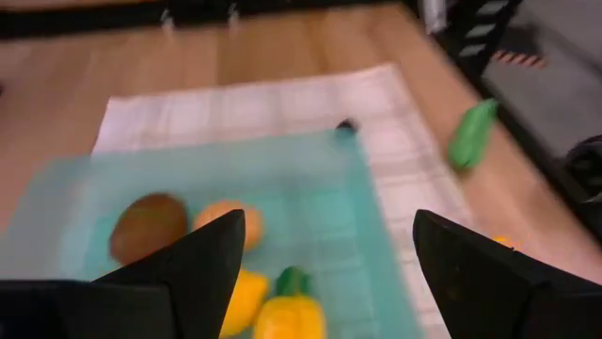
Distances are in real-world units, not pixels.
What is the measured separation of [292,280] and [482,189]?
0.21 metres

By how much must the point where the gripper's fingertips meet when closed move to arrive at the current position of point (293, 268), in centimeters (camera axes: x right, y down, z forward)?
(-1.8, 5.5, 12.7)

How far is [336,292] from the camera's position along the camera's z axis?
0.24 m

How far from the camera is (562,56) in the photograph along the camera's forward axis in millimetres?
1813

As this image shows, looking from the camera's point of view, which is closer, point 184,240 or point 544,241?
point 184,240

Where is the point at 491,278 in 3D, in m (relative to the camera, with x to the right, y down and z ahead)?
(0.042, 0.024, 0.068)

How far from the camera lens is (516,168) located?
0.32 metres

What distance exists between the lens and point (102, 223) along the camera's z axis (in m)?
0.28

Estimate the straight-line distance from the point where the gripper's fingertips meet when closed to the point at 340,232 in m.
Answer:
0.17

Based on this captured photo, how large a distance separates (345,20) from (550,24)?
7.700 ft

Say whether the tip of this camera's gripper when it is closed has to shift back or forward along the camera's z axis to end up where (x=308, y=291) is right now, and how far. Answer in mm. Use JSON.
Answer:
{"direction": "forward", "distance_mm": 124}

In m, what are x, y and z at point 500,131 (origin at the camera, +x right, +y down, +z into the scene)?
(0.230, -0.048, 0.352)

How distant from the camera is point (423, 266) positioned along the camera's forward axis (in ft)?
0.32

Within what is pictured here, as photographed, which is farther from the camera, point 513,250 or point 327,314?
point 327,314

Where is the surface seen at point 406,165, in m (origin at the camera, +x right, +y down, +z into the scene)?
(0.107, -0.008, 0.314)

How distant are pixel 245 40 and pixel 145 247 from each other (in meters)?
0.37

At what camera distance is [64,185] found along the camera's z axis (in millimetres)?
310

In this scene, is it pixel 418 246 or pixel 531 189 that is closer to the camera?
pixel 418 246

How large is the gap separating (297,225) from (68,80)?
0.40 m

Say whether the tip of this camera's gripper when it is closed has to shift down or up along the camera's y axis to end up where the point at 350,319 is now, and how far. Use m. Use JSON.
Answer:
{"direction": "down", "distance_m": 0.090}

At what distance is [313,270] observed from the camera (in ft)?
0.82

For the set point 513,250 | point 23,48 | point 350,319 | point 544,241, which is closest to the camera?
point 513,250

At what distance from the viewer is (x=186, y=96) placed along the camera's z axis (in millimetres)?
393

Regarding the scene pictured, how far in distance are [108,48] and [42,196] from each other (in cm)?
28.3

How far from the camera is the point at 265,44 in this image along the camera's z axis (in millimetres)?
474

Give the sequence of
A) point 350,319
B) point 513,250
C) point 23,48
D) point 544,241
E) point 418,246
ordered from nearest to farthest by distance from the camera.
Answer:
1. point 513,250
2. point 418,246
3. point 350,319
4. point 544,241
5. point 23,48

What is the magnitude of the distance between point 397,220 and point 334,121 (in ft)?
0.47
